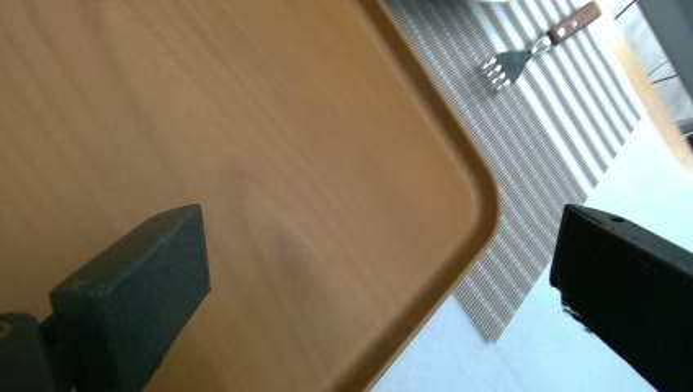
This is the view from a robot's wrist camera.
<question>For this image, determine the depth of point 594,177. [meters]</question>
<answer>0.281 meters</answer>
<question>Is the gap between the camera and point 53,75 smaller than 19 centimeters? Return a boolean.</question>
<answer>True</answer>
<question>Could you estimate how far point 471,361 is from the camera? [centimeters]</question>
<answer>19.4 centimeters</answer>
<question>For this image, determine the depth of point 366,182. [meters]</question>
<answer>0.181 meters</answer>
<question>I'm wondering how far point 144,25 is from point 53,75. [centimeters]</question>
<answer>4.1 centimeters</answer>
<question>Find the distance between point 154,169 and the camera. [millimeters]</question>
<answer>140 millimeters</answer>
